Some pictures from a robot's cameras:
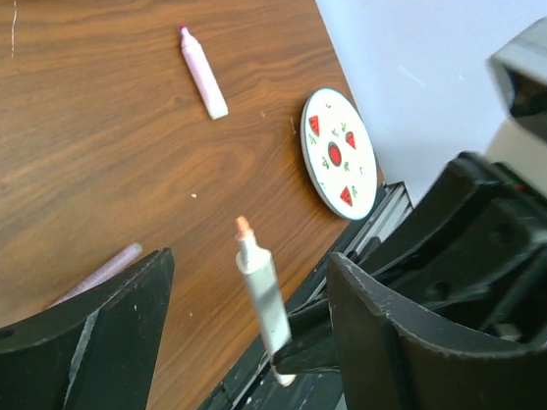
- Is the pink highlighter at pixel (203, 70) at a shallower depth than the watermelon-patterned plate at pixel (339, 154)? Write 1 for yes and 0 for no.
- 1
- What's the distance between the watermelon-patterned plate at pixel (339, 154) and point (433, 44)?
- Between the watermelon-patterned plate at pixel (339, 154) and point (433, 44), the distance is 26.4cm.
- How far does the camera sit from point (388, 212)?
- The distance between the lens and point (388, 212) is 71.4cm.
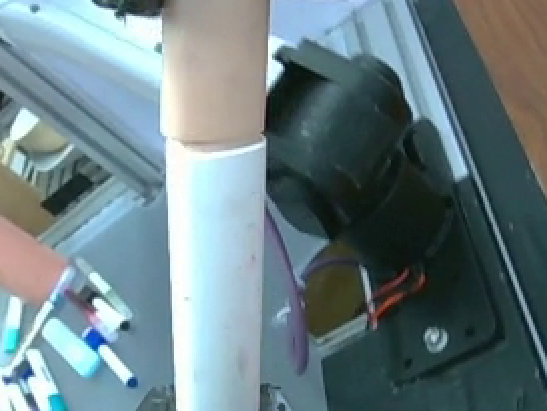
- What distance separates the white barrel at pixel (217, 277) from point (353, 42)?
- The straight-line distance between the white barrel at pixel (217, 277) and point (353, 42) is 62.9cm.
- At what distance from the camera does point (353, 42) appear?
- In this image, the depth of point (353, 42) is roughly 70.9cm.
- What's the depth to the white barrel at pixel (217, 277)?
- The distance between the lens and the white barrel at pixel (217, 277) is 10.2cm.
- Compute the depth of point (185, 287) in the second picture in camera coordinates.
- The photo places point (185, 287) in the second picture at a depth of 10.4cm.
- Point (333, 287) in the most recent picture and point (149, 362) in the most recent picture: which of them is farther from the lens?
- When point (333, 287) in the most recent picture and point (149, 362) in the most recent picture are compared by camera distance, the farther is point (149, 362) in the most recent picture.
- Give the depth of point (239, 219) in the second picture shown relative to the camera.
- As far as I can tell, point (239, 219) in the second picture shown is 10.0cm from the camera.
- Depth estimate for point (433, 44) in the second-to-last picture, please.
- In camera coordinates, point (433, 44) in the second-to-last picture has a depth of 65.1cm.
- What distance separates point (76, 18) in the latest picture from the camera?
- The distance from the camera to point (76, 18) in the latest picture is 45.2cm.
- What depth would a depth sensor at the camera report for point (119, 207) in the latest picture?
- The depth at point (119, 207) in the latest picture is 83.0cm.
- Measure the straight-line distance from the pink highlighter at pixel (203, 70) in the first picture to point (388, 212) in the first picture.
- The segment joining the pink highlighter at pixel (203, 70) in the first picture and point (388, 212) in the first picture has a length of 45.5cm.
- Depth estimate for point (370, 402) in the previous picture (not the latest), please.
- The camera is separated from point (370, 402) in the previous picture (not the latest) by 8.9cm.
